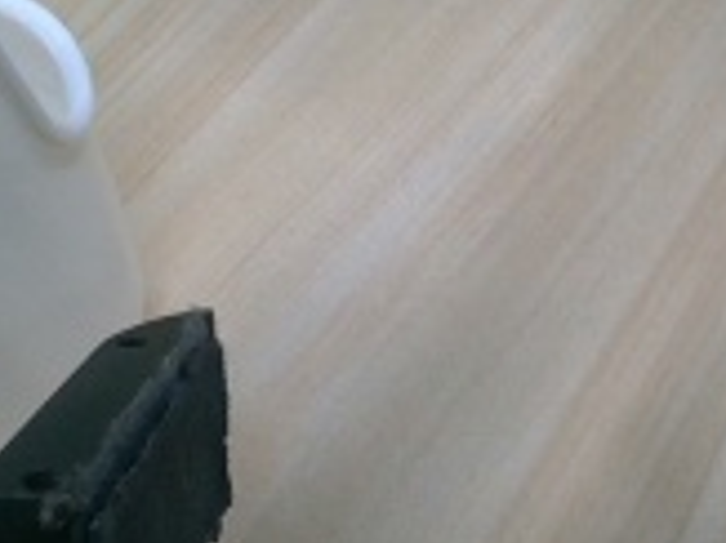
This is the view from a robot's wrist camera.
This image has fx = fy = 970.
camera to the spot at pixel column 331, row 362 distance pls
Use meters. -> 0.152 m
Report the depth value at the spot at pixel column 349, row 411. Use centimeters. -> 14.7 cm
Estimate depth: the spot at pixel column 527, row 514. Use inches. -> 5.4 in
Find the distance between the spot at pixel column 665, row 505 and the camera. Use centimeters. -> 13.5 cm
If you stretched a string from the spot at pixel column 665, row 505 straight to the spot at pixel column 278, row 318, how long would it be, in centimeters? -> 6.6 cm
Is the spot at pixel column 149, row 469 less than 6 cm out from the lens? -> nope
